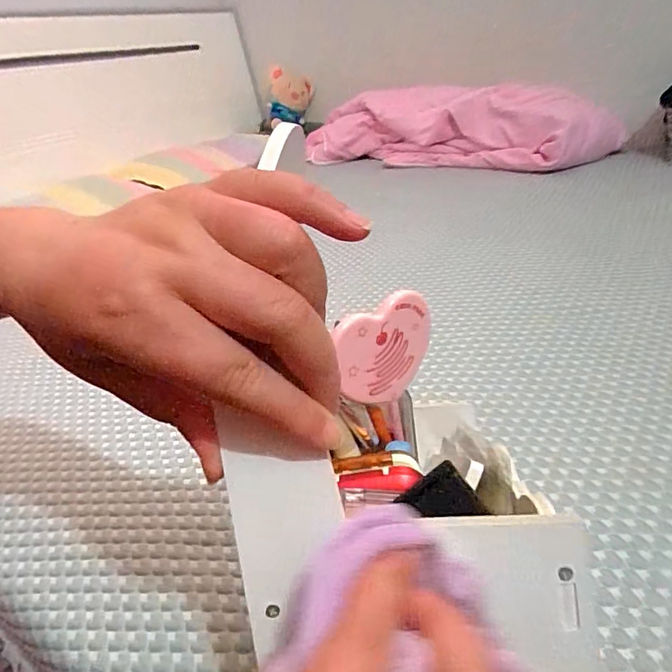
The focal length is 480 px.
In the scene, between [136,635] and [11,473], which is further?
[11,473]

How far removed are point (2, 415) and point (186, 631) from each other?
0.42 metres

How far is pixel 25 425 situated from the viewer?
58.9 cm

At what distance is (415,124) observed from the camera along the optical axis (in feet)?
5.49

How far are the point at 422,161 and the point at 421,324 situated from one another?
1.54 metres

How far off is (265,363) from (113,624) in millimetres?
331

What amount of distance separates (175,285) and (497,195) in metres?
1.47

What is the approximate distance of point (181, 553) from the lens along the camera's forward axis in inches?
16.27

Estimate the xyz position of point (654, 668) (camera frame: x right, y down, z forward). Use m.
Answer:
(0.200, 0.209, 0.304)

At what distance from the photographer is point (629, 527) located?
389 millimetres

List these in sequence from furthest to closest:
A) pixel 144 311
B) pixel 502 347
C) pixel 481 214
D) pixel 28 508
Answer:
pixel 481 214 > pixel 502 347 > pixel 28 508 > pixel 144 311

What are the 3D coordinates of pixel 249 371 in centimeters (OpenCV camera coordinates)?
(-3.0, 1.2, 16.4)

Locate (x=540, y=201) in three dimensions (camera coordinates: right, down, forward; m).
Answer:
(0.591, -0.390, 1.396)

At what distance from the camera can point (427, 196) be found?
159.8 cm

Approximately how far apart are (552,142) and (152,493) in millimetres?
1336

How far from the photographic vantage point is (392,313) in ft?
0.90

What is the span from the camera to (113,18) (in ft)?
5.73

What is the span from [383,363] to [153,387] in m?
0.14

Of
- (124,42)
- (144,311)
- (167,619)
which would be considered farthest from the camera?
(124,42)

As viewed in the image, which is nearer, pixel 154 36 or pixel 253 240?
pixel 253 240

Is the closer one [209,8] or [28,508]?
[28,508]

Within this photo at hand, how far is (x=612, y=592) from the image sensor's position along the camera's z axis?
1.141ft

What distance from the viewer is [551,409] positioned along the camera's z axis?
20.32 inches
